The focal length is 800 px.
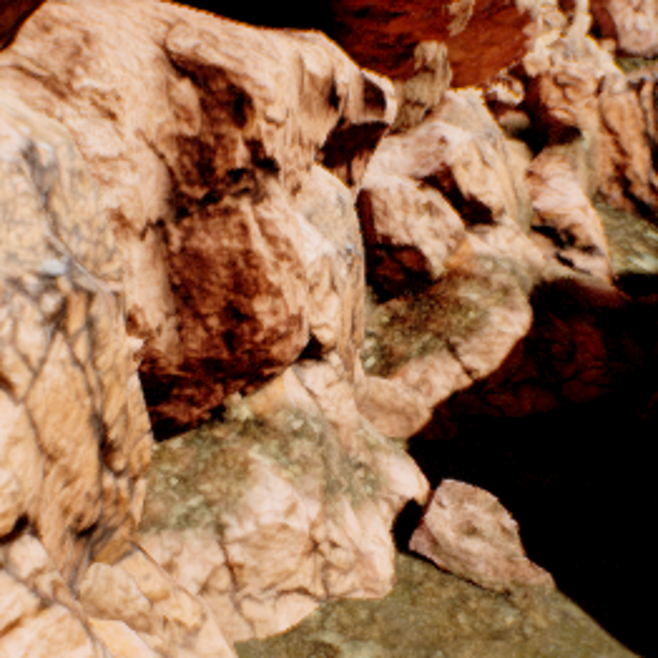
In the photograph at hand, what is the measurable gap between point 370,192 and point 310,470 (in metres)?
14.6

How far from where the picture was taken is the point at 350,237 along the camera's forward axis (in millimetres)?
21212

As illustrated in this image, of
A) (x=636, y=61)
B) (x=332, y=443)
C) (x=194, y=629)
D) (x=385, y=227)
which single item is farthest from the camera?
(x=636, y=61)

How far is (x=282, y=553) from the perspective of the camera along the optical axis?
16.2 meters

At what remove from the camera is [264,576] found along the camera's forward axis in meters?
16.0

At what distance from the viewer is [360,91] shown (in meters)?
22.7

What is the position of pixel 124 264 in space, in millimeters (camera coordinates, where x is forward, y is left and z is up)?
(13550, 3406, 982)

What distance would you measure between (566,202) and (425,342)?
1398 centimetres

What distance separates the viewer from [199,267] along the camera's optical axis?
51.0 ft

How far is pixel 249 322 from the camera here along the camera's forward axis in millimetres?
16082

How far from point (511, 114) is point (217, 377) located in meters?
34.1

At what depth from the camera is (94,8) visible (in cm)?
1499

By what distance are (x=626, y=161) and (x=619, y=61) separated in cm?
1537

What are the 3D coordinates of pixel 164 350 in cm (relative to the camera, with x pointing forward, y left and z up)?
(1524, 312, -48)

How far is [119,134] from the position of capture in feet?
43.5

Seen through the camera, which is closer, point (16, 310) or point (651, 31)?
point (16, 310)

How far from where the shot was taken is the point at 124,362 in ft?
40.7

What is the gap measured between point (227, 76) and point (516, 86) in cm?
3825

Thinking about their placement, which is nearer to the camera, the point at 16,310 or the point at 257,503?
the point at 16,310

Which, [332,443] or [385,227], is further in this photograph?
[385,227]

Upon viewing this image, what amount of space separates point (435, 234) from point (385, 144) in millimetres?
5016

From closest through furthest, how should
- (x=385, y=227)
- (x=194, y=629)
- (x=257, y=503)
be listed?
(x=194, y=629)
(x=257, y=503)
(x=385, y=227)

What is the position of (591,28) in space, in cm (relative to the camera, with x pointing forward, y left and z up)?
(5651, -1725, 1929)
